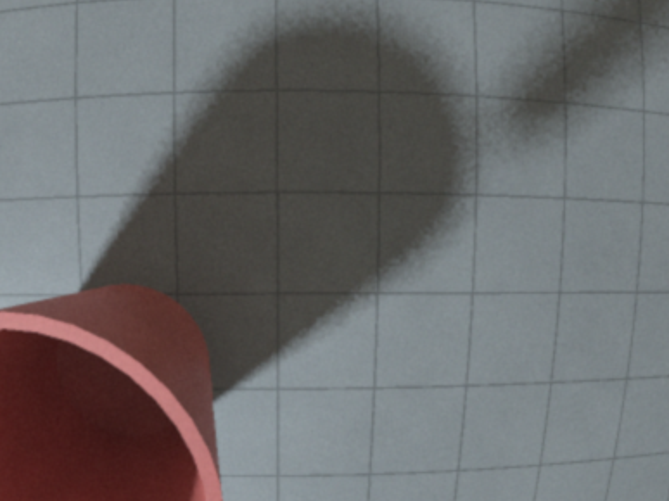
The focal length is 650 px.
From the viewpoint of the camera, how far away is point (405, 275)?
20.8cm

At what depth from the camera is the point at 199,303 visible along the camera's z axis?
202 mm

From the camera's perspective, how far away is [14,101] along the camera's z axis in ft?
0.619

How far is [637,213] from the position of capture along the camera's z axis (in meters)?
0.213

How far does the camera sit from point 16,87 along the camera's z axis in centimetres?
18.8

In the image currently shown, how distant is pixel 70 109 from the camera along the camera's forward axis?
0.626 ft

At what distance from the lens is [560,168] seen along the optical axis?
20.8 centimetres

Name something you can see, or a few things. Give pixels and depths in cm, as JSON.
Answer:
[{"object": "cup", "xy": [50, 463], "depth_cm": 16.9}]

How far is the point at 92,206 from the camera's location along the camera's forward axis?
0.641 ft
